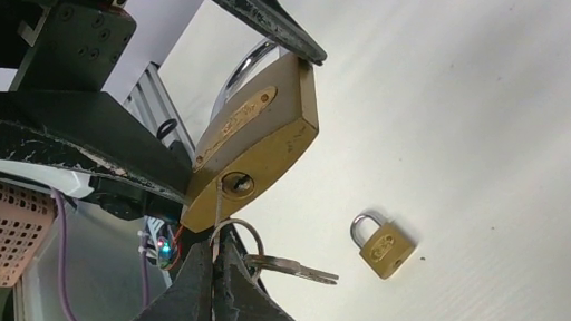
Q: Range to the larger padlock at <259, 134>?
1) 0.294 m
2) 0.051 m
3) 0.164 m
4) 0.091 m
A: 3
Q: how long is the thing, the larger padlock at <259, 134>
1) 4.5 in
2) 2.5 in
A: 2
